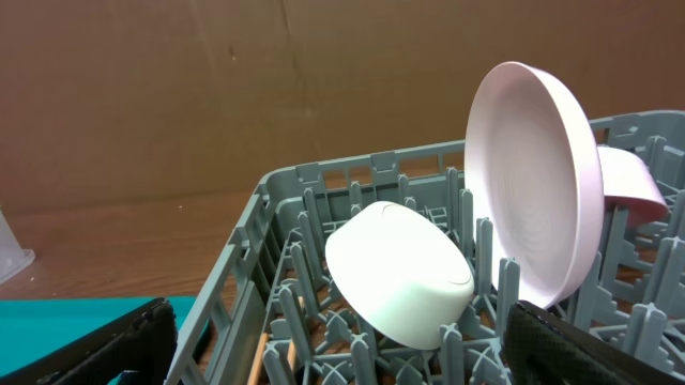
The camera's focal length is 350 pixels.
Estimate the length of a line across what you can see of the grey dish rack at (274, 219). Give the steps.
Actual size ≈ 22.0 cm
Edges: (216, 262), (515, 262)
Apparent size = 515 - 216 = 299 px
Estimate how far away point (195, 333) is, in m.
0.221
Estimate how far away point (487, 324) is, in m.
0.294
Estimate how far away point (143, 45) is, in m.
0.573
